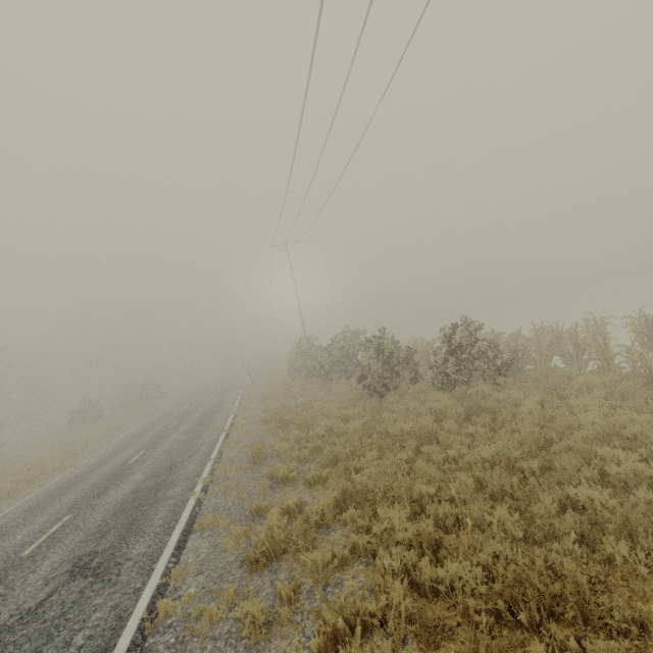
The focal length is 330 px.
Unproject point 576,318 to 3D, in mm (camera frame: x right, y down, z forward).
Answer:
(19467, -595, 25375)

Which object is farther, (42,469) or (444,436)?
(42,469)

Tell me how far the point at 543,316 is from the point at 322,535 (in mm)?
33445

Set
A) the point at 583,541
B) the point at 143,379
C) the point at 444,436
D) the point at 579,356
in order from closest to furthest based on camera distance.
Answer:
the point at 583,541
the point at 444,436
the point at 579,356
the point at 143,379

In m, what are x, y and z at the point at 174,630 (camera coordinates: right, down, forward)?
(-2.12, 4.24, 4.56)

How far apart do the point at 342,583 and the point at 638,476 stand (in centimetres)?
496

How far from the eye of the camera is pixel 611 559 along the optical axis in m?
4.10

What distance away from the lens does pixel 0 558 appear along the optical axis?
7570mm

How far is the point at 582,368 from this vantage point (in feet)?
36.4

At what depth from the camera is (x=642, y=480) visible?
5180mm

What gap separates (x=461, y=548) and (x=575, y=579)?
124cm

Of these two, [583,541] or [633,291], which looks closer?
[583,541]

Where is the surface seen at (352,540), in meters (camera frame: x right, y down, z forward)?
(0.42, 3.48, 5.32)

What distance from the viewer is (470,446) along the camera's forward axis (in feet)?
26.3

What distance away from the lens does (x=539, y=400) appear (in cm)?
905

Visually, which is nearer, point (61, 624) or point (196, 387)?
point (61, 624)

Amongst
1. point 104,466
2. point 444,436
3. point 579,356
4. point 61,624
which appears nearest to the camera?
point 61,624

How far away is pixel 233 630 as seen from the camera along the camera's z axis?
4344 millimetres

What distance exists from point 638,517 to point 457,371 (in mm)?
9131

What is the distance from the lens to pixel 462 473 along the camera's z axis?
617cm

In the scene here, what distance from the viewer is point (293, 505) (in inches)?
259
